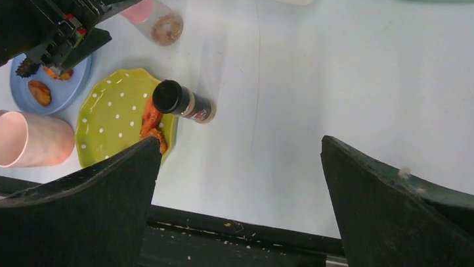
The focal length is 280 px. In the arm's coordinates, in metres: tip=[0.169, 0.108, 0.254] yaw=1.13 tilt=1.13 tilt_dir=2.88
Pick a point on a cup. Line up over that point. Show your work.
Cup: at (31, 141)
Spot straight below the gripper: (305, 160)
Error right in the picture ≈ -0.398 m
Error up in the picture ≈ 0.027 m
Picture right, in the arm's axes = (cos(yaw), sin(yaw)) = (cos(1.13), sin(1.13)) = (0.427, 0.904)
Picture up, in the arm's axes = (-sin(yaw), cos(yaw)) = (-0.904, 0.427)
Move = error right × picture right + error up × picture up = -0.398 × (0.427, 0.904) + 0.027 × (-0.904, 0.427) = (-0.194, -0.348) m
Goal = tip + move = (0.169, 0.108) + (-0.194, -0.348) = (-0.025, -0.240) m
Length of the move = √((-0.194)² + (-0.348)²) = 0.398 m
Lined up before the move (within 0.02 m)? 0.398 ≥ 0.02, so no
